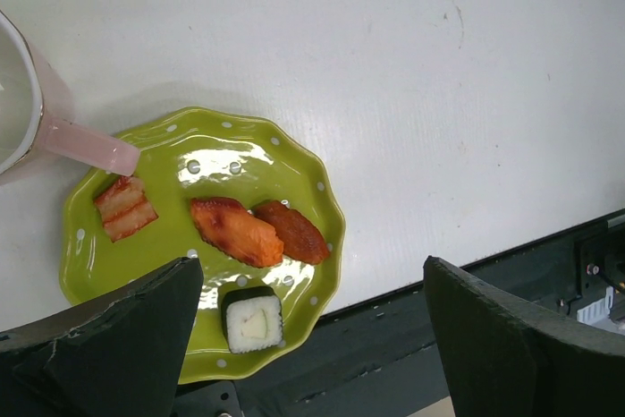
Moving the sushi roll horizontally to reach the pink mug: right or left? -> left
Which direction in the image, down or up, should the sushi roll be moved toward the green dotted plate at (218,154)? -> up
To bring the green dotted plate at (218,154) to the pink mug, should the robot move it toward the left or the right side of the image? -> left
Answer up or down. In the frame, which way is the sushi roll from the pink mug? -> down
